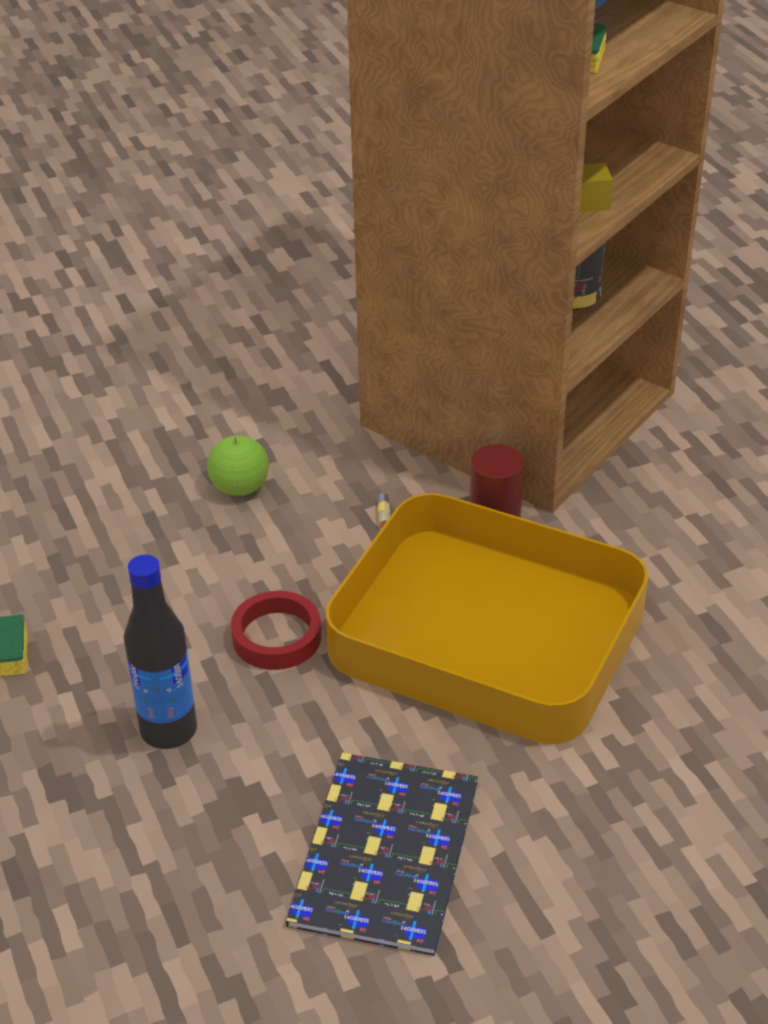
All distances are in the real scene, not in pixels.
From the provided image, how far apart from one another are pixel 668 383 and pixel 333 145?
810mm

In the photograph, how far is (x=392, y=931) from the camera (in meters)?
1.49

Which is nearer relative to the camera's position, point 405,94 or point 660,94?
point 405,94

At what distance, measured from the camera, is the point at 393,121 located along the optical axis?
5.753ft

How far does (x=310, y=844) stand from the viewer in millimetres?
1581

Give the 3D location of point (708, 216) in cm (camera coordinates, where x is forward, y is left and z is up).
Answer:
(244.0, -48.6, 44.3)

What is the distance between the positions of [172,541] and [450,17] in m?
0.68

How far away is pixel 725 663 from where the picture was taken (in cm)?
175.3

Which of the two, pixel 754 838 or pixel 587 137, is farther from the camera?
pixel 587 137

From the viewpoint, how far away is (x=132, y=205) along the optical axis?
2.49 meters

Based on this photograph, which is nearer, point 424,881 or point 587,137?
point 424,881

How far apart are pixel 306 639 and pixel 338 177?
102.7 centimetres

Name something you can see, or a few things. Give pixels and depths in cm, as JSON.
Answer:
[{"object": "book", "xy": [384, 854], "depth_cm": 155.8}, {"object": "battery", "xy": [383, 509], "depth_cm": 192.9}]

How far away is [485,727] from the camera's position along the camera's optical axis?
1690mm

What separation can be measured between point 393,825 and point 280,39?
1.77 metres

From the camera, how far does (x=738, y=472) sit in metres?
1.99

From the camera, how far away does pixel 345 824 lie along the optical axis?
1.58 meters

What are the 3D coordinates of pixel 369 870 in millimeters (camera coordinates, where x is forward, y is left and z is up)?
(1544, 14, -340)
